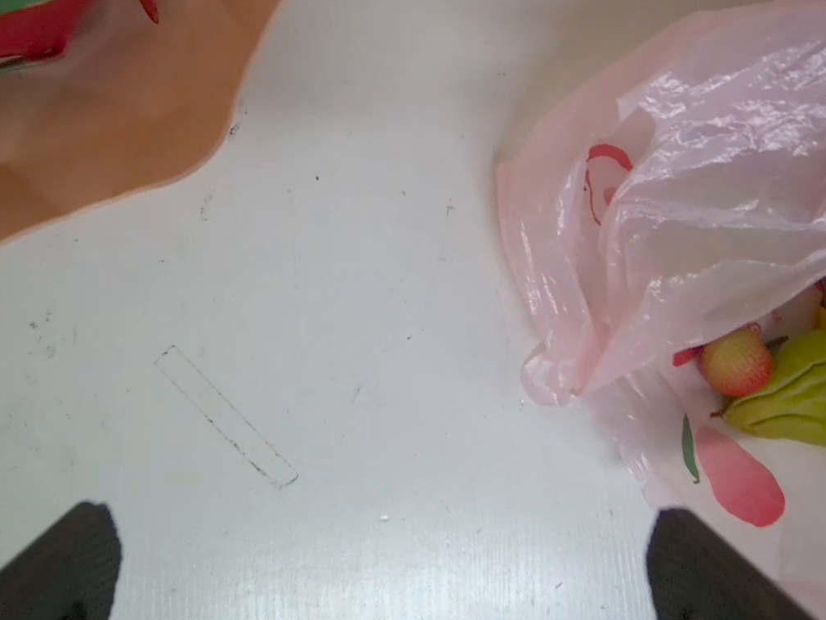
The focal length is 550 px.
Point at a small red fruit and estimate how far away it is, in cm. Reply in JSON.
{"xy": [736, 363], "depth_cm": 32.4}
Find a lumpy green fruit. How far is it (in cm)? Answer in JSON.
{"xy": [824, 394], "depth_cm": 31.9}
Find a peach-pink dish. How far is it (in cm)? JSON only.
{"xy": [127, 114], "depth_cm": 25.5}
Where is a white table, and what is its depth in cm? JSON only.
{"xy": [197, 334], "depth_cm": 27.6}
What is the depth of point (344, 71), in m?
0.31
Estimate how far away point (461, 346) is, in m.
0.31
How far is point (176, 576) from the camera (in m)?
0.26
